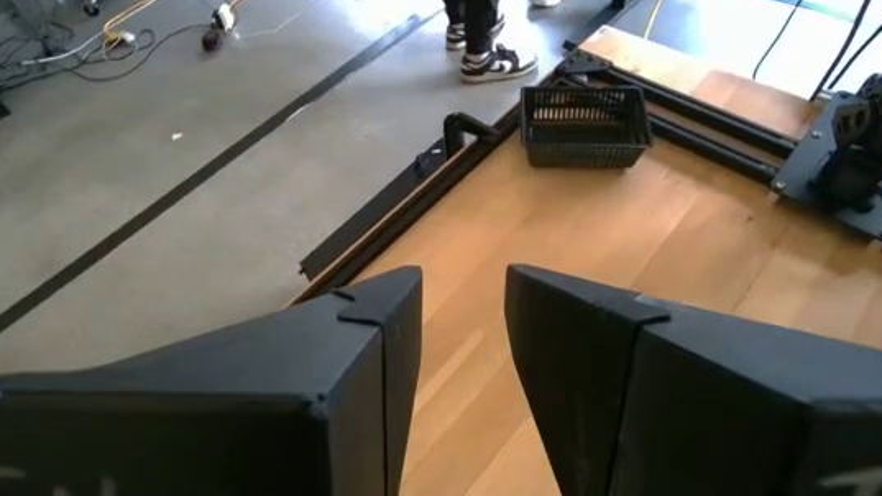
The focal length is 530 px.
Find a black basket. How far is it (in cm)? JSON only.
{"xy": [583, 124], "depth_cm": 74.5}
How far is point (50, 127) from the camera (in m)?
2.551
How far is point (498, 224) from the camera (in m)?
0.663
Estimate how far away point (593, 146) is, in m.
0.664
